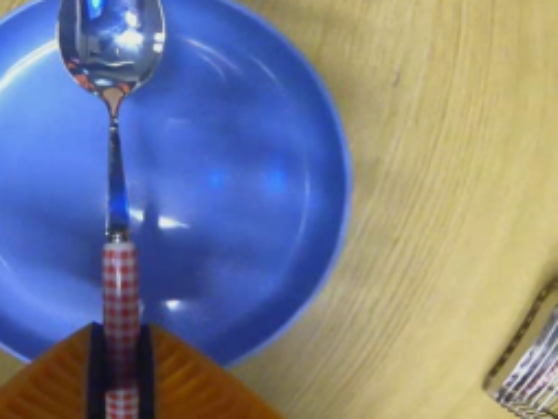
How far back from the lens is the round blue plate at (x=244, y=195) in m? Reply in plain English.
From where the picture was taken, the round blue plate at (x=244, y=195) is about 0.204 m away.
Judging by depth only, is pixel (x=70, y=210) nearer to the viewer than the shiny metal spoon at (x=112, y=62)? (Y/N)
N
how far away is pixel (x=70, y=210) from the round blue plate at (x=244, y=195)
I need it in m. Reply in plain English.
The actual distance between the round blue plate at (x=244, y=195) and pixel (x=70, y=210) is close to 0.085 m.
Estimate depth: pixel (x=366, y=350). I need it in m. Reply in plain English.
The distance between the lens and pixel (x=366, y=350) is 0.232 m.
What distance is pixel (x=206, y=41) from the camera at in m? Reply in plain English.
The distance between the lens and pixel (x=206, y=41) is 0.193 m.
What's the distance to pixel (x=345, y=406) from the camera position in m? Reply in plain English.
The distance from the camera to pixel (x=345, y=406) comes out to 0.233 m.
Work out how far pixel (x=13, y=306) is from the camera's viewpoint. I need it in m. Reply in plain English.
The range from the camera to pixel (x=13, y=306) is 0.180 m.
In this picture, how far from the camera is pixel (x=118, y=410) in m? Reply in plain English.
Pixel (x=118, y=410) sits 0.129 m from the camera.
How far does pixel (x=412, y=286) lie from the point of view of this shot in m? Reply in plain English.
Pixel (x=412, y=286) lies at roughly 0.235 m from the camera.
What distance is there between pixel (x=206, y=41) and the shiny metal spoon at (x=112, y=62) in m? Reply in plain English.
Straight-line distance, pixel (x=206, y=41) to the shiny metal spoon at (x=112, y=62): 0.079 m.
